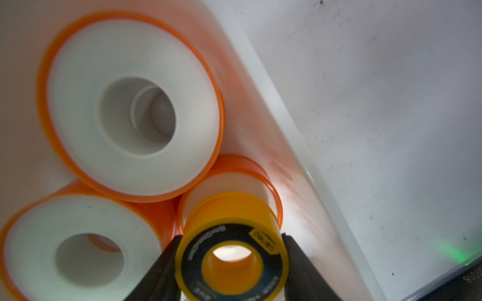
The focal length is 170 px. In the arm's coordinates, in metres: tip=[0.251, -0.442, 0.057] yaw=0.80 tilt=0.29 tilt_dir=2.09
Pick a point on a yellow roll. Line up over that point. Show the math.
Yellow roll: at (233, 218)
Spot straight below the gripper: (234, 203)
Offset right in the picture ≈ -0.004 m
Offset up in the picture ≈ 0.027 m (measured parallel to the ground, though from here the point appears below the landing spot)
Picture right, in the arm's axes = (cos(yaw), sin(yaw)) = (cos(0.80), sin(0.80)) = (0.697, 0.717)
Picture up, in the arm's axes = (-sin(yaw), cos(yaw)) = (-0.717, 0.697)
Move = offset right × picture right + offset up × picture up = -0.004 × (0.697, 0.717) + 0.027 × (-0.717, 0.697) = (-0.022, 0.016) m
New position = tip + move = (0.251, -0.442) + (-0.022, 0.016) = (0.229, -0.426) m
Distance to move = √((-0.022)² + 0.016²) = 0.027 m
Lined up before moving (within 0.02 m)? 0.027 ≥ 0.02, so no
